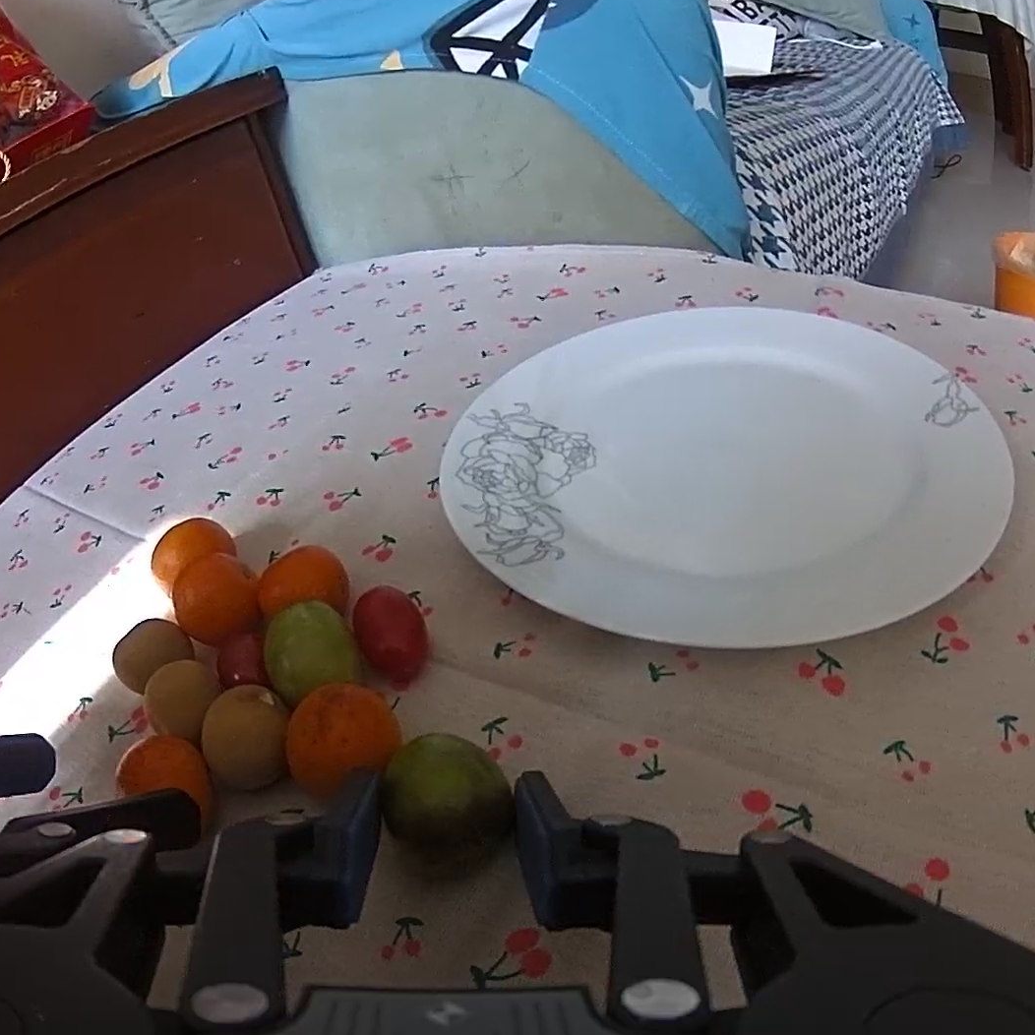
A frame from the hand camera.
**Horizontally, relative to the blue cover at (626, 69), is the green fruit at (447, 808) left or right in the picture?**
left

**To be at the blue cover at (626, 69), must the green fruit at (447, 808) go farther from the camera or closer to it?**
farther

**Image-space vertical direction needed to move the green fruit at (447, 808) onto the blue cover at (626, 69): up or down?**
up

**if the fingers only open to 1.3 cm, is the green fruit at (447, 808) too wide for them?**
yep

